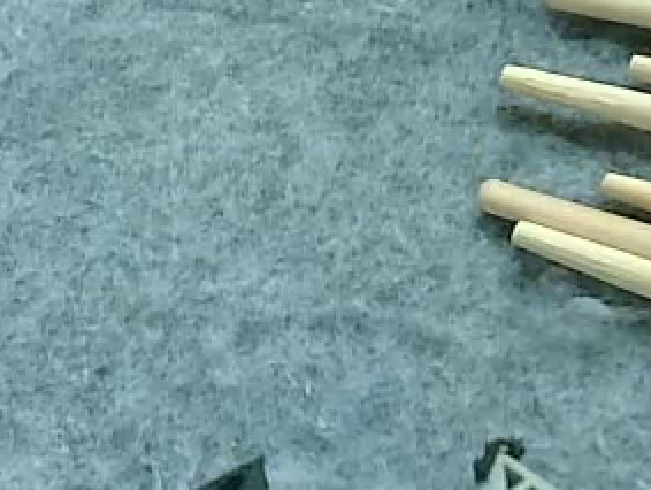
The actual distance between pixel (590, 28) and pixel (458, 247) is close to 4.6cm.
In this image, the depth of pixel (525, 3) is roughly 19.1cm.
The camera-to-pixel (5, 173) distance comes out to 20.4cm.
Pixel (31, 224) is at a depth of 19.8cm.
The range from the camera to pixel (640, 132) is 17.6cm.
